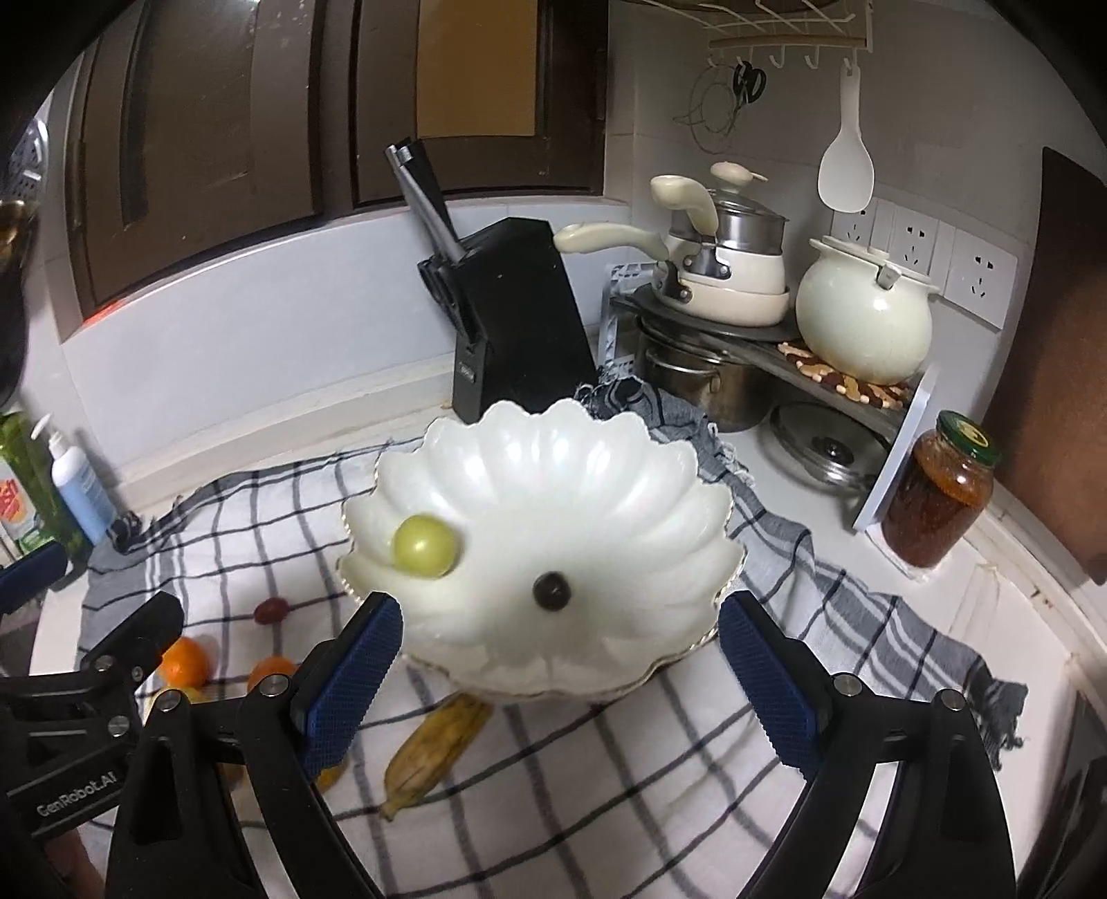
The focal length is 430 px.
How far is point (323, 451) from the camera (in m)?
0.46
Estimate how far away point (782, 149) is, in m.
0.37
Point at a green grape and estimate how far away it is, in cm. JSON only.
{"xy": [424, 544], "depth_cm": 29.7}
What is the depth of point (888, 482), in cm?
30.3
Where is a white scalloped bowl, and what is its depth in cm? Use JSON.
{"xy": [609, 507], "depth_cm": 38.2}
